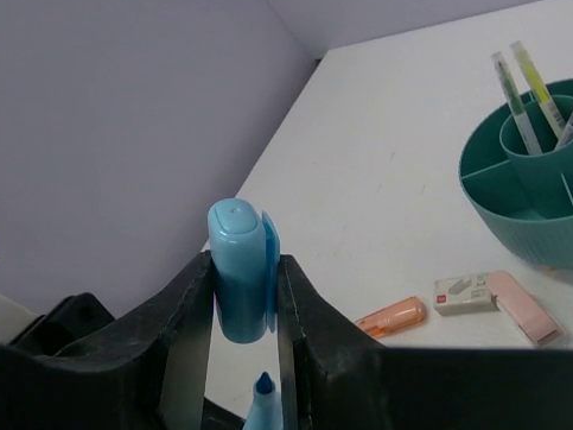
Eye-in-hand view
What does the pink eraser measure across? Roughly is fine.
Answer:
0.02 m
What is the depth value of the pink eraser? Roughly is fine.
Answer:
0.36 m
